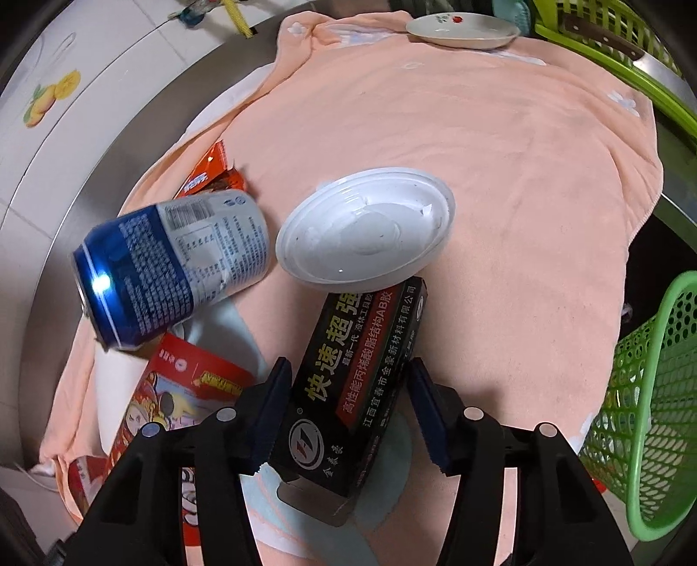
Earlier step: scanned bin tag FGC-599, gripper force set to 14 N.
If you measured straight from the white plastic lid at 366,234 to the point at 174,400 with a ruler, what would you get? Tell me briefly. Best guess: 4.8 in.
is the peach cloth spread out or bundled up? Spread out
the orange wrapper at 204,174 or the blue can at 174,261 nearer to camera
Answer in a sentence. It looks like the blue can is nearer.
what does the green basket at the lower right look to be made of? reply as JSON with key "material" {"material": "plastic"}
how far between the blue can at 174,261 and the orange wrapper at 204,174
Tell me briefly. Estimated: 4.7 in.
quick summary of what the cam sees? A black gripper is at a black box with Chinese text on a peach cloth, with a blue and silver can, a white round dish or lid, red packaging and green baskets around it.
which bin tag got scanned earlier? The scanned bin tag was FGC-599.
